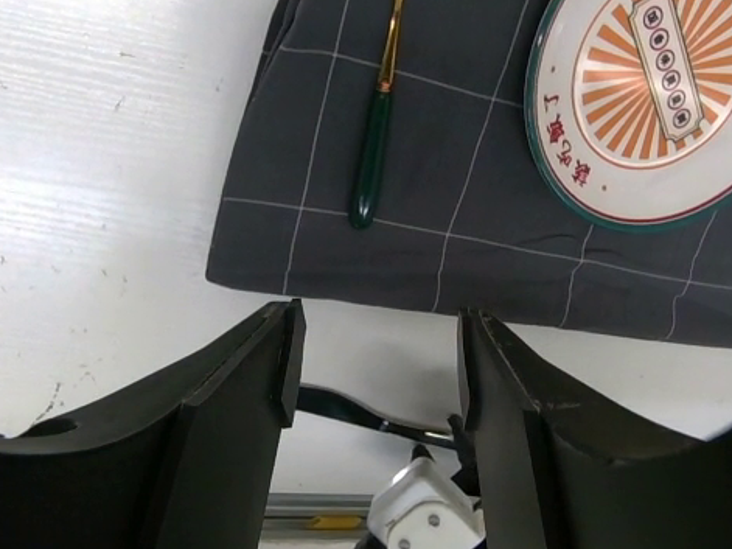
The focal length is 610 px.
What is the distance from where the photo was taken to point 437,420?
18.51 inches

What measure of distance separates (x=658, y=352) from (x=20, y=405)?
45.8 cm

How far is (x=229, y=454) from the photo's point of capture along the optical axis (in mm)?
103

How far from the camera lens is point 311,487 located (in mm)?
478

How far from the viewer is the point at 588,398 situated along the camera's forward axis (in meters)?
0.088

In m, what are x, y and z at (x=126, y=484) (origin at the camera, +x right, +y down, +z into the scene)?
(-0.025, 0.022, 0.067)

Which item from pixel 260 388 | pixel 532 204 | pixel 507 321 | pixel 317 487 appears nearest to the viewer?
pixel 260 388

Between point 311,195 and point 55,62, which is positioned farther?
point 311,195

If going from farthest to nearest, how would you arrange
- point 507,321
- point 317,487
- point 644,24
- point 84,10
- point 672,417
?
point 672,417
point 317,487
point 507,321
point 644,24
point 84,10

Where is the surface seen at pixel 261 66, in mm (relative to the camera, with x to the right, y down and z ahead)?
(-53, -107, 311)

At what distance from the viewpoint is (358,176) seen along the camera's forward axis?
1.151ft

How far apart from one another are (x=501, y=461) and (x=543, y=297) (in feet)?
1.096

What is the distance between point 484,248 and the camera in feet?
1.295

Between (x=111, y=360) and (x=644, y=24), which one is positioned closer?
(x=644, y=24)

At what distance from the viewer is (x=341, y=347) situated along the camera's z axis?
0.418 m

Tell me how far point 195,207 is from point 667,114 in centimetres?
29.5

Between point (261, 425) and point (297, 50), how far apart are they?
23.0 centimetres

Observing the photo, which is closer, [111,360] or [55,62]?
[55,62]

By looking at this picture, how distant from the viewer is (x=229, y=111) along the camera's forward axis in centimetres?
32.8

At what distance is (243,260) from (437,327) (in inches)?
5.76

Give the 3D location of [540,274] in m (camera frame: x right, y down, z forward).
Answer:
(0.119, 0.000, 0.410)

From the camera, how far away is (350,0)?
305mm

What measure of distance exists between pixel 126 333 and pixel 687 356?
0.425 m
